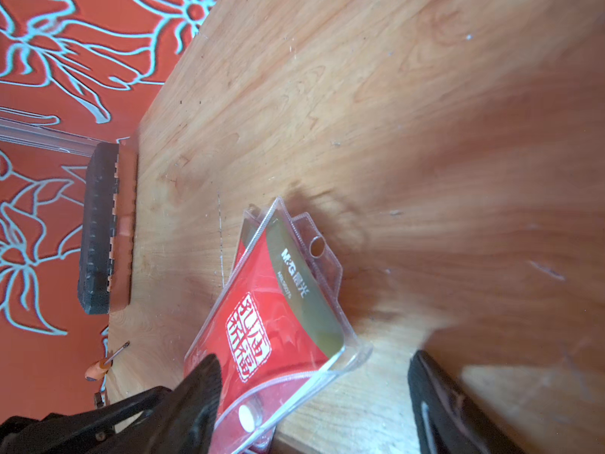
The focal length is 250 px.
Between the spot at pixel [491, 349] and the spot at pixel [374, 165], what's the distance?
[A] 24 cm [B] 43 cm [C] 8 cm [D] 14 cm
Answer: C
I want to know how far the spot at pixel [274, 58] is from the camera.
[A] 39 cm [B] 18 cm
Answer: B
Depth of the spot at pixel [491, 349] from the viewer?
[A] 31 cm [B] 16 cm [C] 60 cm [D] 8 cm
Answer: D
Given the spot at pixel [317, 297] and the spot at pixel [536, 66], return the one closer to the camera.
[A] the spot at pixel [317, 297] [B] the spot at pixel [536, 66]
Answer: B
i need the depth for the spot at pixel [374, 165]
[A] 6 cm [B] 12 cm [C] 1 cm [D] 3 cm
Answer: B
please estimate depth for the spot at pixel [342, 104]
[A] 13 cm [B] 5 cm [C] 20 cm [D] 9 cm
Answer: A
